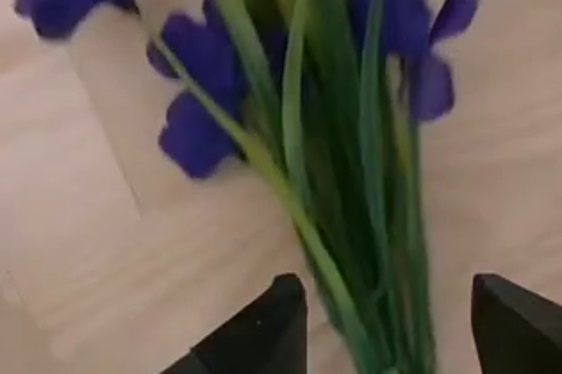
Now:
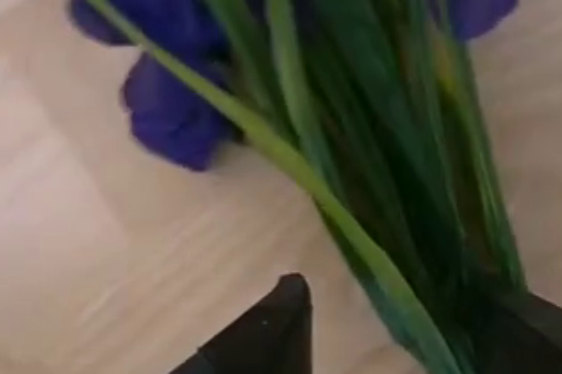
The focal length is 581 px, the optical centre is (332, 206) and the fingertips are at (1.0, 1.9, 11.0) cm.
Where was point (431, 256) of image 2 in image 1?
[368, 266]
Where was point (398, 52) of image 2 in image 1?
[387, 127]
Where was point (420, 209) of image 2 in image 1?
[365, 233]
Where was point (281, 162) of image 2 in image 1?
[269, 181]
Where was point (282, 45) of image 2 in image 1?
[290, 103]
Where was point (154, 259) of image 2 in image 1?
[154, 230]
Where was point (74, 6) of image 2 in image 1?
[148, 50]
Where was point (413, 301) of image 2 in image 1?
[346, 298]
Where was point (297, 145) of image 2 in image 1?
[286, 173]
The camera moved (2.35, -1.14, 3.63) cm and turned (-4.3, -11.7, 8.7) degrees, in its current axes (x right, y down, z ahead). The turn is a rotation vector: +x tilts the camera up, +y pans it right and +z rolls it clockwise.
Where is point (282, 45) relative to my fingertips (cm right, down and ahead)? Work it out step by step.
Match in image 1: (290, 103)
Lens distortion: small
Without the rotation = (290, 103) rotated by (4.3, 11.7, -8.7) degrees = (390, 56)
Shift in x = 390 - 282 = 108 px
Pixels from centre = 390 - 332 = 58 px
Depth = (focal length × move right - pixels from centre × move ahead) / shift = (581 × 2.35 - 58 × 3.63) / 108 = (1365.35 - 210.54) / 108 = 1154.81 / 108 = 10.7 cm
Right of the camera = (x - centre x) × depth / focal length = (282 - 332) × 10.7 / 581 = -0.9 cm
Down from the camera = (y - centre y) × depth / focal length = (45 - 206) × 10.7 / 581 = -3.0 cm
From the fingertips = (right, down, depth) - fingertips = (-0.9, -3.0, 10.7) - (1.0, 1.9, 11.0) = (-1.9, -4.9, -0.3) cm
Between the fingers? no
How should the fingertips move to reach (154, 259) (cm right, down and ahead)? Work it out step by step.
Match in image 1: (154, 230)
Lens distortion: small
Without the rotation = (154, 230) rotated by (4.3, 11.7, -8.7) degrees = (280, 203)
Shift in x = 280 - 154 = 126 px
Pixels from centre = 280 - 332 = -52 px
Depth = (focal length × move right - pixels from centre × move ahead) / shift = (581 × 2.35 - (-52) × 3.63) / 126 = (1365.35 - (-188.76)) / 126 = 1554.11 / 126 = 12.3 cm
Right of the camera = (x - centre x) × depth / focal length = (154 - 332) × 12.3 / 581 = -3.8 cm
Down from the camera = (y - centre y) × depth / focal length = (259 - 206) × 12.3 / 581 = 1.1 cm
From the fingertips = (right, down, depth) - fingertips = (-3.8, 1.1, 12.3) - (1.0, 1.9, 11.0) = (-4.8, -0.8, 1.3) cm
Between the fingers? no
